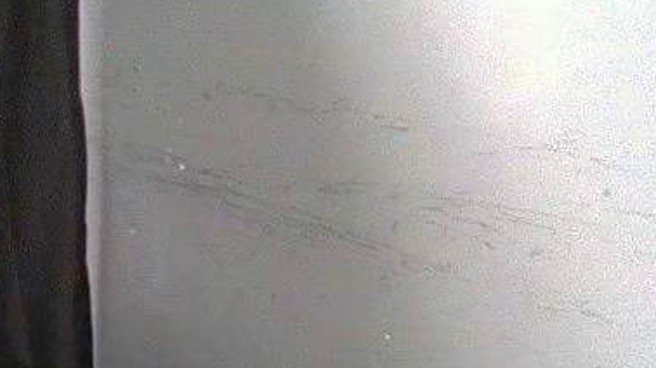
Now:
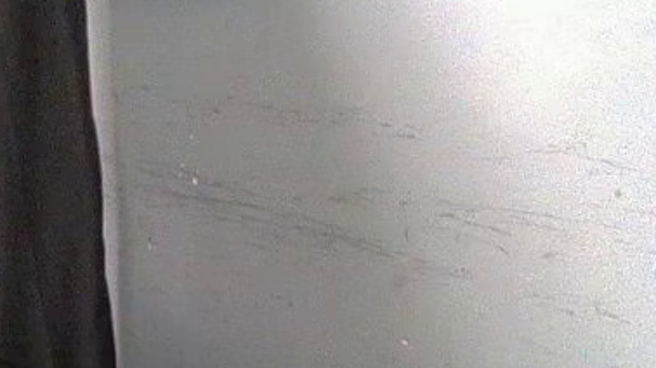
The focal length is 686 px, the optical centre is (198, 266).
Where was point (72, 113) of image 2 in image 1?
[59, 93]
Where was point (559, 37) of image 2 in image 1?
[556, 34]
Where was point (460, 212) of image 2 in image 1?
[449, 207]
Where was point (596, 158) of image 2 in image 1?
[586, 157]
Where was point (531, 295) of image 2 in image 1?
[516, 292]
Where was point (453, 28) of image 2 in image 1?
[450, 21]
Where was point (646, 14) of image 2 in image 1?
[642, 14]
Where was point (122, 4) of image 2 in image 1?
out of view
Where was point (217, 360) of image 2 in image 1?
[197, 349]
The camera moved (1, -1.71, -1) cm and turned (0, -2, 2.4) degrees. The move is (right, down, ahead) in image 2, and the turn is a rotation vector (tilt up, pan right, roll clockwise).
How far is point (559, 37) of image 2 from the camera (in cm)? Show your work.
Same point in image 1: (556, 34)
Lens distortion: small
Without the rotation = (556, 34) rotated by (0, 2, -2.4) degrees = (577, 14)
Disparity in y = 14 − 37 = -23 px
Pixels from centre = 14 − 266 = -252 px
Depth = (focal length × move down − pixels from centre × move ahead) / disparity = (686 × (-1.71) − (-252) × (-1)) / (-23) = (-1173.06 − 252) / (-23) = -1425.06 / (-23) = 62.0 cm
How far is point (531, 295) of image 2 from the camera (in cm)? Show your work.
Same point in image 1: (516, 292)
Lens distortion: small
Without the rotation = (516, 292) rotated by (0, 2, -2.4) degrees = (546, 278)
Disparity in y = 278 − 295 = -17 px
Pixels from centre = 278 − 266 = 12 px
Depth = (focal length × move down − pixels from centre × move ahead) / disparity = (686 × (-1.71) − 12 × (-1)) / (-17) = (-1173.06 − (-12)) / (-17) = -1161.06 / (-17) = 68.3 cm
